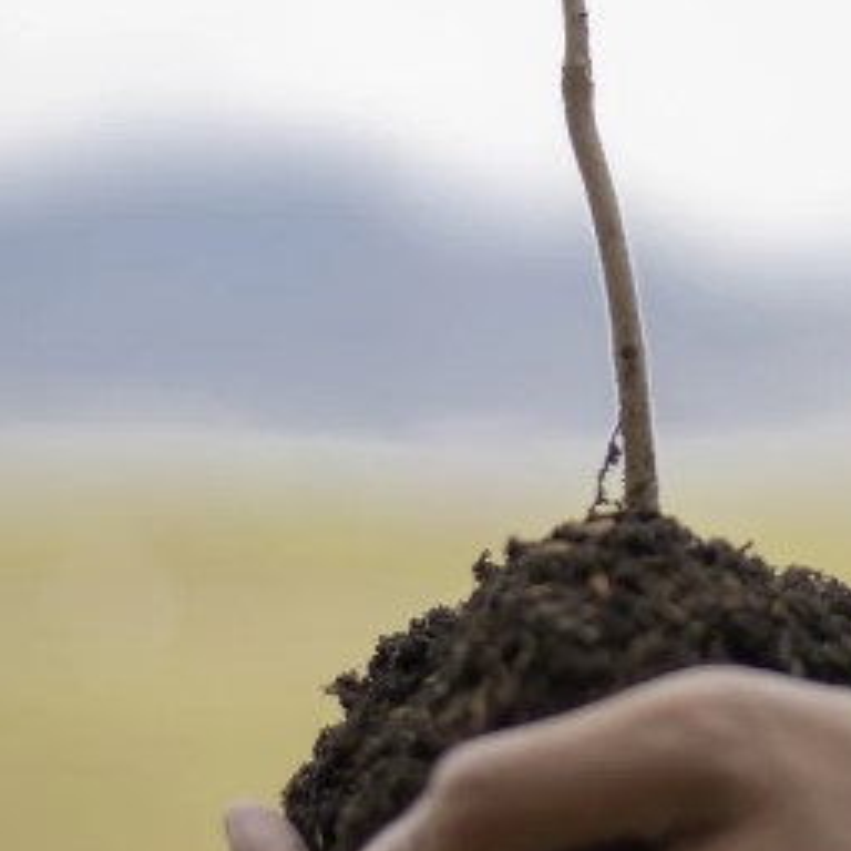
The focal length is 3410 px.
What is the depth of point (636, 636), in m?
0.463
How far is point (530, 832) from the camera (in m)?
0.419
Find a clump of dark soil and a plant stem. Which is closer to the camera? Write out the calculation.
Clump of dark soil: pixel (560, 666), depth ≈ 45.7 cm
Plant stem: pixel (590, 154), depth ≈ 52.2 cm
Comparison: 45.7 < 52.2
Closer: clump of dark soil
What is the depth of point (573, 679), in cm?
45.7
